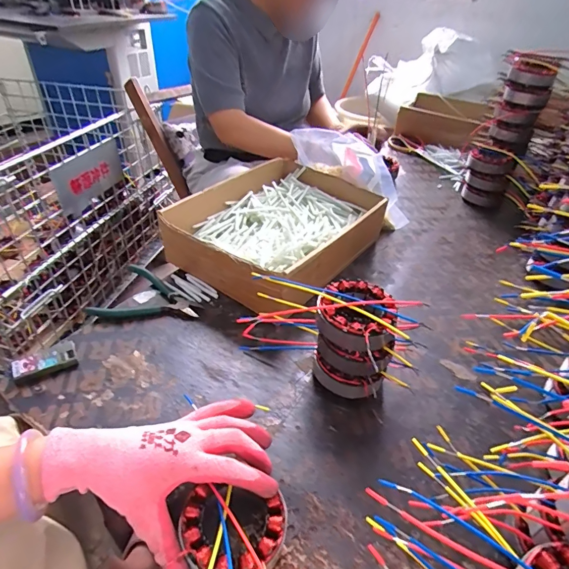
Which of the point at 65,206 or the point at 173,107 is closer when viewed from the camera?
the point at 65,206

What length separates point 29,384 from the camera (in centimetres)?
45.9

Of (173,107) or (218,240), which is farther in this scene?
(173,107)

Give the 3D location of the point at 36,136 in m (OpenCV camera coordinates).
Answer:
(-1.016, -0.603, 1.625)

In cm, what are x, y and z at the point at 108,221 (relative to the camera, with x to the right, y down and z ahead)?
(-50.6, -18.2, 113.9)

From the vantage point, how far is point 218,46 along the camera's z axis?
0.828m

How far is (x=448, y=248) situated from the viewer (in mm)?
736

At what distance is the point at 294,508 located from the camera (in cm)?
36.9

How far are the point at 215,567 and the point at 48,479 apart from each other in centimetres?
14.5

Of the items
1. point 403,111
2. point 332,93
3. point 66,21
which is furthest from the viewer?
point 332,93

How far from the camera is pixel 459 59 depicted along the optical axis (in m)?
1.294

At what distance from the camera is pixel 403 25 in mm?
1621

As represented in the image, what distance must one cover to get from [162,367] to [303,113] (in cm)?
81.8

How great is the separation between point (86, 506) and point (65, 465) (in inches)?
8.15

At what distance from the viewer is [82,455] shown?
31.3 cm

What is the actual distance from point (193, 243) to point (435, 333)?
36.7 centimetres

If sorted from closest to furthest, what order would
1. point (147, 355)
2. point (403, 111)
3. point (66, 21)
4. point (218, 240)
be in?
1. point (147, 355)
2. point (218, 240)
3. point (403, 111)
4. point (66, 21)

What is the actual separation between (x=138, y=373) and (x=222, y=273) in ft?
0.577

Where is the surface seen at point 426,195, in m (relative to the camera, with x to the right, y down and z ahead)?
(0.321, -0.201, 0.899)

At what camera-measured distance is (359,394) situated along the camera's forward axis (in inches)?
18.04

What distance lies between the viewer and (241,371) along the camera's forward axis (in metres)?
0.490

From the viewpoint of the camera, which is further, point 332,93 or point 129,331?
point 332,93

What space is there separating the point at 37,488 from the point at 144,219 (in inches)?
43.23
